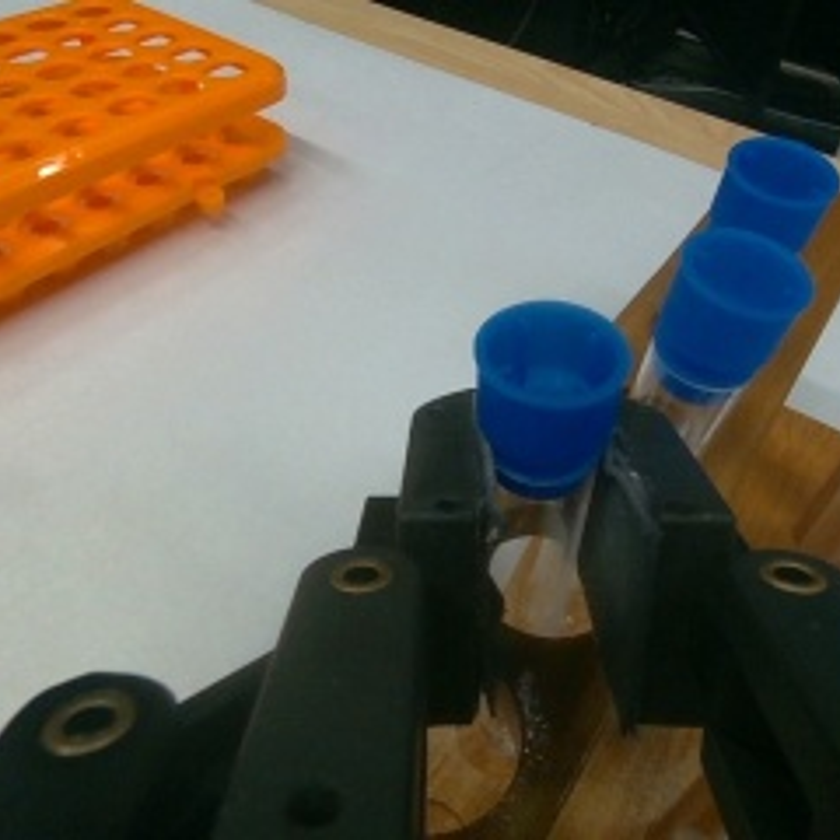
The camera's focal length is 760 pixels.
What would the blue cap at pixel [554, 358] measure tip to tip? A rough figure will do. -> 2 centimetres
How far back from the lens is the blue cap at pixel [554, 358]? A rough figure will do. -> 8 centimetres
